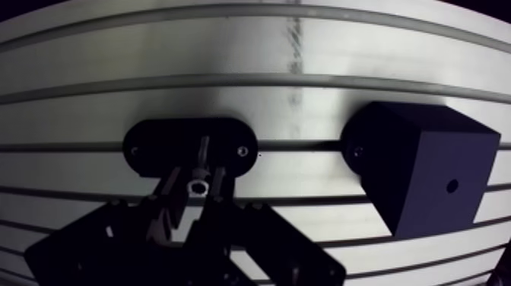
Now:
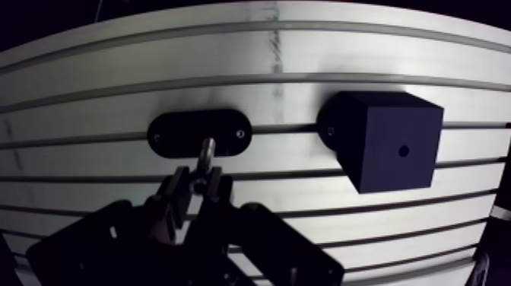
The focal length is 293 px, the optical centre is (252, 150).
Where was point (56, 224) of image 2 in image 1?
[28, 239]
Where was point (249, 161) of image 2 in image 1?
[252, 184]
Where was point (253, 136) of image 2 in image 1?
[259, 154]
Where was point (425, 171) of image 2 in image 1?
[470, 210]
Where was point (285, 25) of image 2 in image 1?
[308, 11]
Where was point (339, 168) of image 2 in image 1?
[363, 194]
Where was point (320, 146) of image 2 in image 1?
[342, 168]
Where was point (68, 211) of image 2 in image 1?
[38, 226]
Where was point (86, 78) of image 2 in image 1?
[51, 72]
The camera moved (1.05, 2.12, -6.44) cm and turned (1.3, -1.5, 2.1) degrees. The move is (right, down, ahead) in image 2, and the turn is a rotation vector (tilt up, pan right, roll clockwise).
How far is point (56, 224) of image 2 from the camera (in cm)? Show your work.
In image 1: (28, 239)
Lens distortion: too large to triangulate
Depth by eye ~ 33.3 cm
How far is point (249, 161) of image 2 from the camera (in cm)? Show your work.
In image 1: (252, 184)
Lens distortion: small
Without the rotation = (252, 184) rotated by (-1.3, 1.5, -2.1) degrees = (261, 191)
Parallax in y = 191 - 161 = 30 px
Pixels from centre = 191 - 150 = 41 px
Depth = (focal length * move down - pixels from centre * move ahead) / parallax = (293 * 2.12 - 41 * (-6.44)) / 30 = (621.16 - (-264.04)) / 30 = 885.2 / 30 = 29.5 cm
